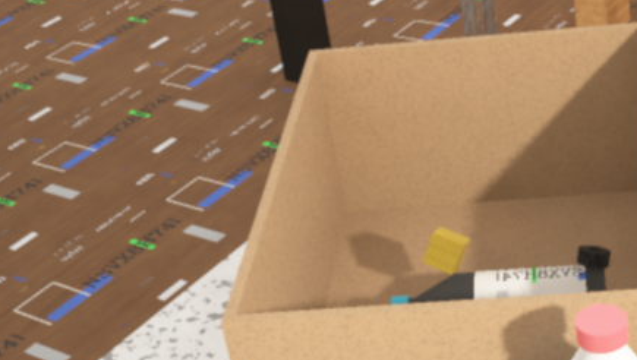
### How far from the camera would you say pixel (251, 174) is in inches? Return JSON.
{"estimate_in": 107.1}

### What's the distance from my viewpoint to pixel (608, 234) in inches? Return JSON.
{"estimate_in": 45.8}

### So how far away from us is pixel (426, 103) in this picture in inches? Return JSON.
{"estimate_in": 47.2}

